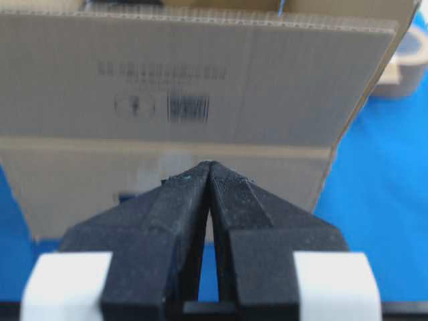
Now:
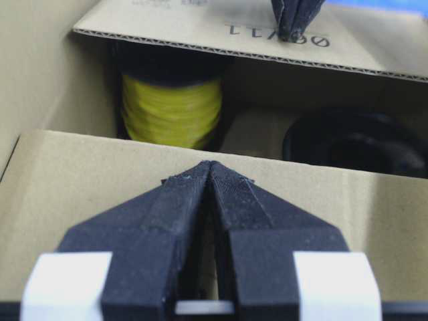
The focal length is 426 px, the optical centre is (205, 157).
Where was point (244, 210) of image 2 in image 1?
on the gripper
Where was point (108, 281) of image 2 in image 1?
on the gripper
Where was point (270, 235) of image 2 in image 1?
on the gripper
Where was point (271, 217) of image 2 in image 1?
on the gripper
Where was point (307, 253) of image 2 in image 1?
on the gripper
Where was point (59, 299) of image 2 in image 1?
on the gripper
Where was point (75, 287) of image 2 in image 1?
on the gripper
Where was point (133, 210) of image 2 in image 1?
on the gripper
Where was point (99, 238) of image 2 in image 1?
on the gripper
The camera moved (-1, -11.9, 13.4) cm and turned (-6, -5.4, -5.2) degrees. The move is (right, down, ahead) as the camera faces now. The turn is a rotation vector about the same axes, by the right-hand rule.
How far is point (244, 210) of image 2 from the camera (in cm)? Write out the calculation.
In image 1: it moves with the camera, so can't triangulate
Depth ≈ 9.3 cm
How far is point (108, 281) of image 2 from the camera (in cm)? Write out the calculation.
In image 1: it moves with the camera, so can't triangulate
Depth ≈ 6.5 cm
